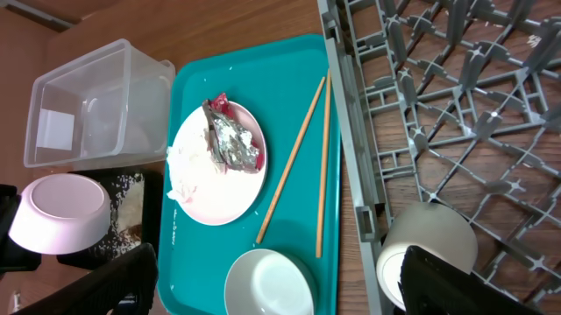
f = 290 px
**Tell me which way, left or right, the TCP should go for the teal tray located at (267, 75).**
It's left for the teal tray located at (267, 75).

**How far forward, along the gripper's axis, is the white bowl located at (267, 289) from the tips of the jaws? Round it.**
Looks like 19 cm.

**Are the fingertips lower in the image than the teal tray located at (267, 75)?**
Yes.

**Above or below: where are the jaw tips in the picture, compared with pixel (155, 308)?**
In the picture, the jaw tips are above pixel (155, 308).

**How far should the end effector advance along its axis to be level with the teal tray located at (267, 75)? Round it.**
Approx. 36 cm.

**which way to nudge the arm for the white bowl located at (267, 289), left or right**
Going by the photo, left.

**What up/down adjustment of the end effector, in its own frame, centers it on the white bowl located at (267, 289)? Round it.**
It's 24 cm down in the gripper's frame.

